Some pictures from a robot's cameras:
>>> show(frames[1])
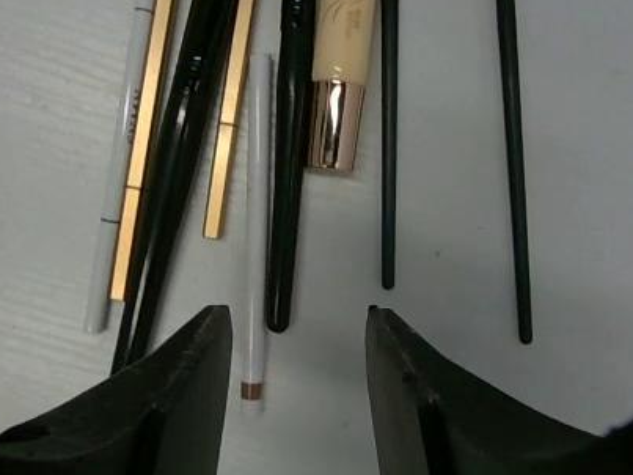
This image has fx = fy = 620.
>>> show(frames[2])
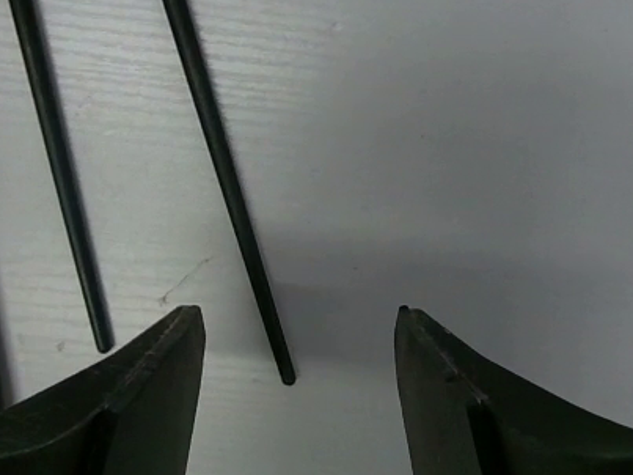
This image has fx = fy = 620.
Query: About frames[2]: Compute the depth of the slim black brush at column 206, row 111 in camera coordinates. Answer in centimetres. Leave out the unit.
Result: 16.6
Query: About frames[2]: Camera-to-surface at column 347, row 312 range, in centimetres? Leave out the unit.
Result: 18.0
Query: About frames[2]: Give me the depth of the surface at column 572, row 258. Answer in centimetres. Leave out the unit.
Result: 17.6
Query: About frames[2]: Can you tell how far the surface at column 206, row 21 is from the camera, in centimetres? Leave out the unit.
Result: 16.4
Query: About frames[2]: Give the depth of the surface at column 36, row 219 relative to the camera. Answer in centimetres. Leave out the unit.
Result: 17.4
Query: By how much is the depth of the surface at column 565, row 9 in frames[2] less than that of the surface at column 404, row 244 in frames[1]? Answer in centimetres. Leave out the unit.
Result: 5.5
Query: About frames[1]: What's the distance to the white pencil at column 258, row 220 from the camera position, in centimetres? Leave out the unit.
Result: 21.4
